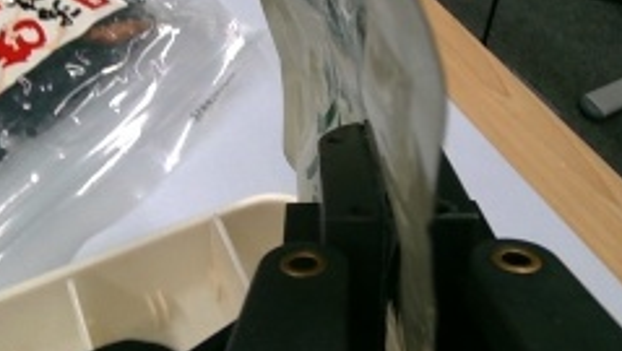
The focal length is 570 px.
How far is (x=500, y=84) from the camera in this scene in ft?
1.18

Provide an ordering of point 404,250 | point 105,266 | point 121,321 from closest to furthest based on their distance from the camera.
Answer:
point 404,250 → point 105,266 → point 121,321

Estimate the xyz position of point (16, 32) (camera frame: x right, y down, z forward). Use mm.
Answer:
(-142, -69, 271)

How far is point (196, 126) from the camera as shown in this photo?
0.917ft

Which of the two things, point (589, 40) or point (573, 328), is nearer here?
point (573, 328)

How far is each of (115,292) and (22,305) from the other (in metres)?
0.03

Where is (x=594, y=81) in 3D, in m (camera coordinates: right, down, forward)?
(0.716, -0.236, 1.390)

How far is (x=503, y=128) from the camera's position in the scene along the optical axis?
0.33m

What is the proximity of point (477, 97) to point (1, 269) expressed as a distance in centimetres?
26.8

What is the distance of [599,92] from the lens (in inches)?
52.03

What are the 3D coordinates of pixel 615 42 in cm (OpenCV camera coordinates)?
(83.2, -36.2, 149.4)

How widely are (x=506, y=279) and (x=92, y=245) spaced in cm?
20.8

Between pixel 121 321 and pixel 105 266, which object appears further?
pixel 121 321

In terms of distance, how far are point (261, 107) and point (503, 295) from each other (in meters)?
0.24

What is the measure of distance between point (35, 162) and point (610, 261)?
28.0 centimetres

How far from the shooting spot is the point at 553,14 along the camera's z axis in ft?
5.00

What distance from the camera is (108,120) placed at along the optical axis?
26.4 cm

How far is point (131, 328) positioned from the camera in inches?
8.46

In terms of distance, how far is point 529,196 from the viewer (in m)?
0.29

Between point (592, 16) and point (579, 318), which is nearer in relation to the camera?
point (579, 318)

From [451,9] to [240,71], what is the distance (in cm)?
130.0

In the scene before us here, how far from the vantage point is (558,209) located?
302 millimetres

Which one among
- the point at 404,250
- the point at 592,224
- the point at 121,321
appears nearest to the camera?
the point at 404,250
